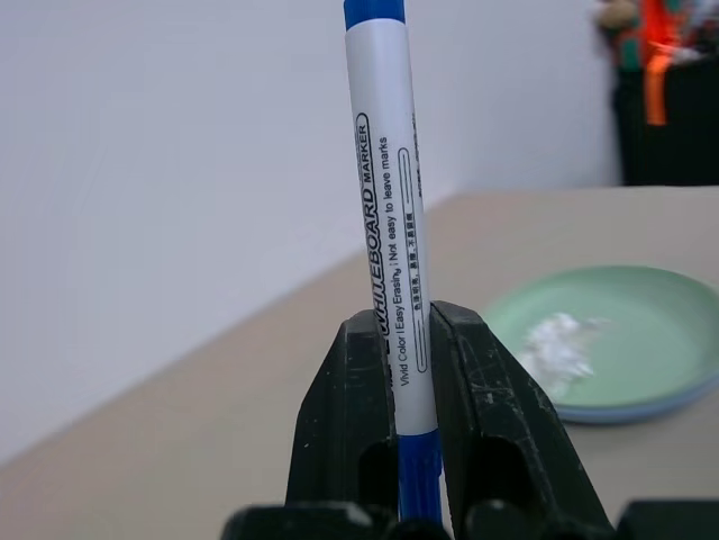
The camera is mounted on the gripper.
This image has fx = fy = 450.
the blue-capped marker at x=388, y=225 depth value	8.5 cm
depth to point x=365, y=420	6.3 cm
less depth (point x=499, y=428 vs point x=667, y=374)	Point x=499, y=428
